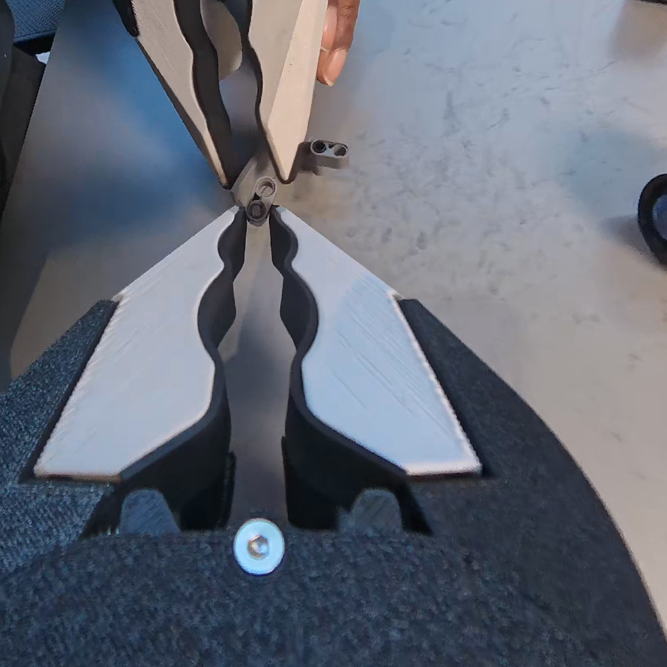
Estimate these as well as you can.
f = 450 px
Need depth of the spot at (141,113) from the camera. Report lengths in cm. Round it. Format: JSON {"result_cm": 20}
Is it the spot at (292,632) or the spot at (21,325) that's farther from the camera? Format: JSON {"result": "spot at (21,325)"}
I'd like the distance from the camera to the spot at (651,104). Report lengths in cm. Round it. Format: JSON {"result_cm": 19}
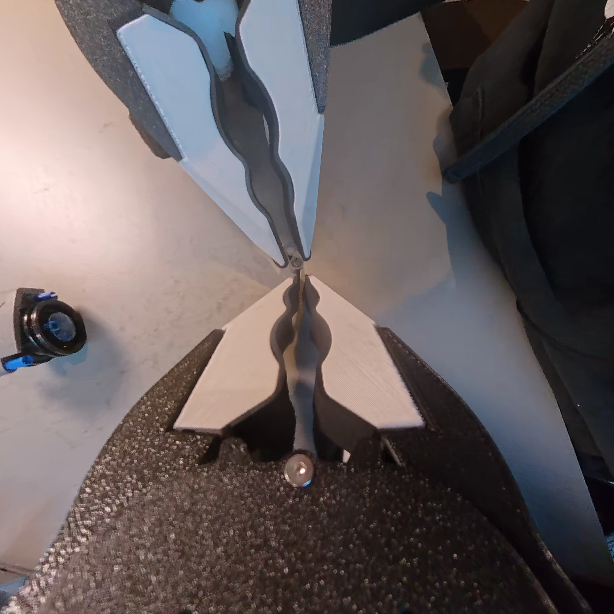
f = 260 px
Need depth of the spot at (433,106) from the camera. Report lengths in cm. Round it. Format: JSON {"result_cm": 20}
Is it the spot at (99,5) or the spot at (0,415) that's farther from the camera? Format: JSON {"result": "spot at (0,415)"}
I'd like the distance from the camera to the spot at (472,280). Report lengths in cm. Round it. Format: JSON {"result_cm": 17}
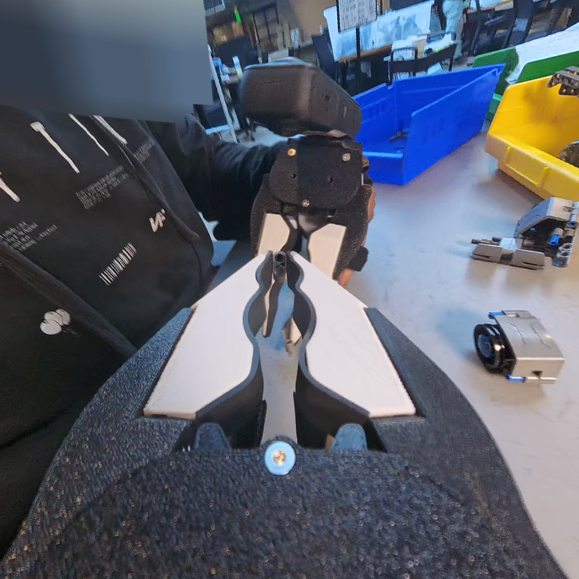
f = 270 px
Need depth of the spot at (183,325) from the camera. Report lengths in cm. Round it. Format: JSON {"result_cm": 9}
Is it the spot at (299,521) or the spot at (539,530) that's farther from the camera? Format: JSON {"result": "spot at (539,530)"}
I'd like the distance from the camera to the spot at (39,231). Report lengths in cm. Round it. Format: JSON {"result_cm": 18}
